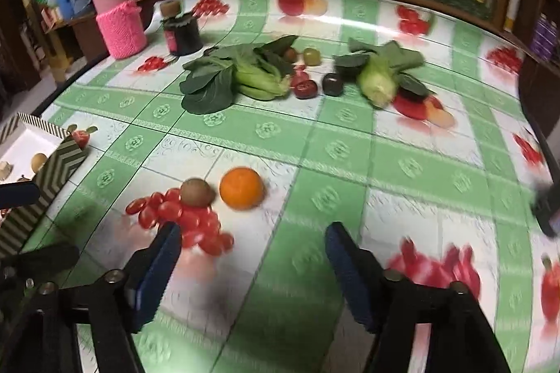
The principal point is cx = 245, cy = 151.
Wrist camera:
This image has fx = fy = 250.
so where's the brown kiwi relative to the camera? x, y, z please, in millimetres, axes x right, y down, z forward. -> [-39, 23, 176]
